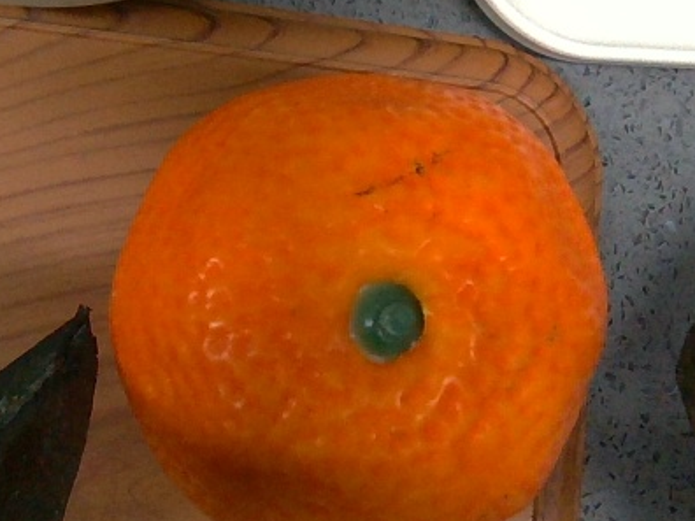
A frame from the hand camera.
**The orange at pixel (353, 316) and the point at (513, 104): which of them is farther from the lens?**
The point at (513, 104).

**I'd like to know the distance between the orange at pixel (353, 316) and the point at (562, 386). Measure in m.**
0.028 m.

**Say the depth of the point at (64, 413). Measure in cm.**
8.8 cm.

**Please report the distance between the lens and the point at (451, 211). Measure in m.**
0.083 m.

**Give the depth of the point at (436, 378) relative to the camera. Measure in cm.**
8.1 cm.

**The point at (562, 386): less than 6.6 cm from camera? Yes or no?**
No.

